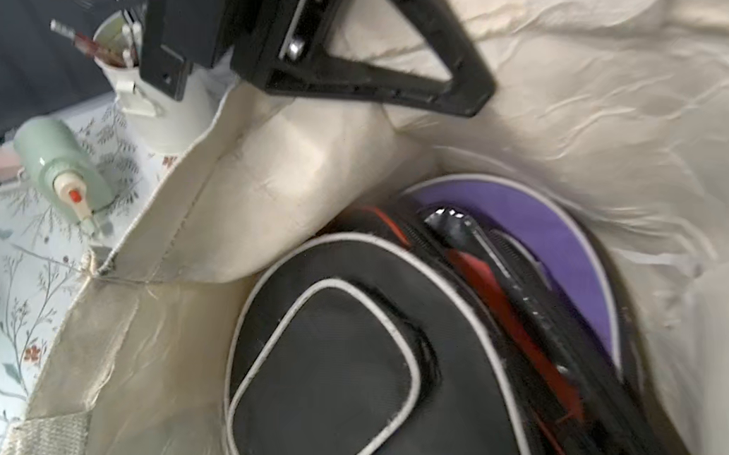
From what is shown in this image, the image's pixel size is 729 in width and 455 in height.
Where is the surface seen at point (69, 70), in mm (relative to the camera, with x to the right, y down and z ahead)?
(-369, -179, 602)

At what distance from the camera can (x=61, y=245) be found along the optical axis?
493mm

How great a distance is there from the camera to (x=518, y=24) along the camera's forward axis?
6.14 inches

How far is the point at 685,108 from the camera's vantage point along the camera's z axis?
0.553ft

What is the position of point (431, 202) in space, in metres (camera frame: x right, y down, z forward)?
(0.039, -0.012, 0.291)

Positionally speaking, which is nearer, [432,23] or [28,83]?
[432,23]

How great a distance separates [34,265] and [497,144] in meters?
0.484

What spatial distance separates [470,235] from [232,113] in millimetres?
136

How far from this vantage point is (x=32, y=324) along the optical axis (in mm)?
442

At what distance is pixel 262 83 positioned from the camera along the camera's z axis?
0.548ft

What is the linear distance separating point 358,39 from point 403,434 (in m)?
0.162

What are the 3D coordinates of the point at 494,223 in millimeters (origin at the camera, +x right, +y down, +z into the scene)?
(76, -1, 288)

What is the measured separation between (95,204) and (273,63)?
0.423 meters

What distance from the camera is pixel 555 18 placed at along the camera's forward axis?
0.152 metres

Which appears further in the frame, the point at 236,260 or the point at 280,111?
the point at 236,260

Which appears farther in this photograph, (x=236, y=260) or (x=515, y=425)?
(x=236, y=260)

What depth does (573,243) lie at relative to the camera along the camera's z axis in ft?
0.907

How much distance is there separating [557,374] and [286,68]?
0.184 meters

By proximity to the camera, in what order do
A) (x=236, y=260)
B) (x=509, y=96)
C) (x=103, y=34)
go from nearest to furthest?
(x=509, y=96) < (x=236, y=260) < (x=103, y=34)

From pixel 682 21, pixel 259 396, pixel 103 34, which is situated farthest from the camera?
pixel 103 34

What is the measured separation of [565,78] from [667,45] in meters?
0.029

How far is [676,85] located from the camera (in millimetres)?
163

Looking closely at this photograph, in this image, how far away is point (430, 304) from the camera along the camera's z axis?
0.716ft
